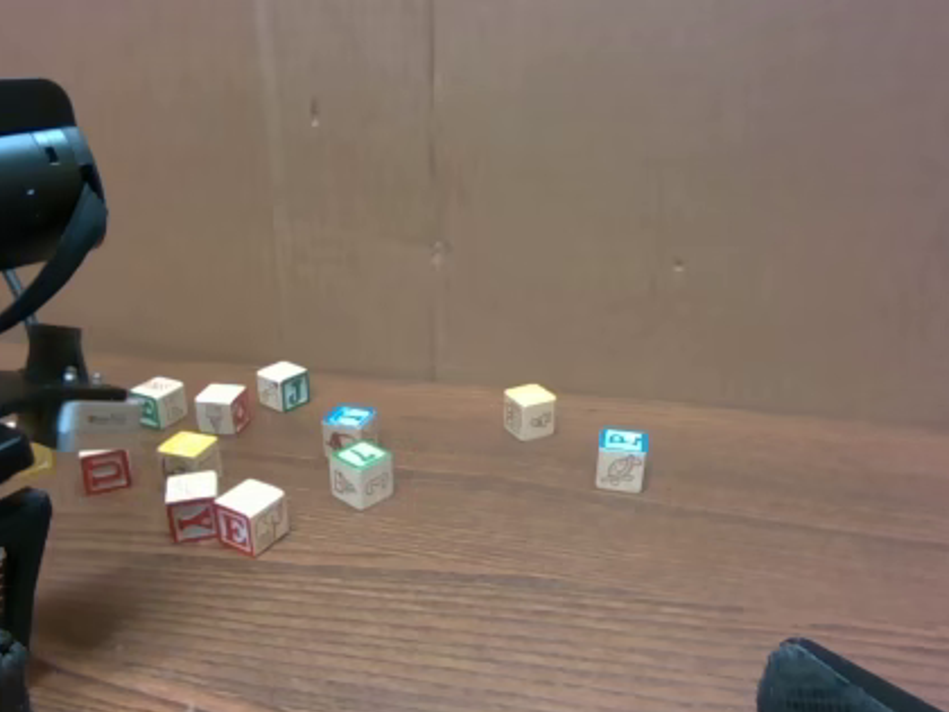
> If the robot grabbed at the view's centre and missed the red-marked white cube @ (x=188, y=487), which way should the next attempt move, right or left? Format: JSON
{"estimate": "left"}
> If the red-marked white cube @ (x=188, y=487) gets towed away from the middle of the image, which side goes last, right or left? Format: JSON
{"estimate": "right"}
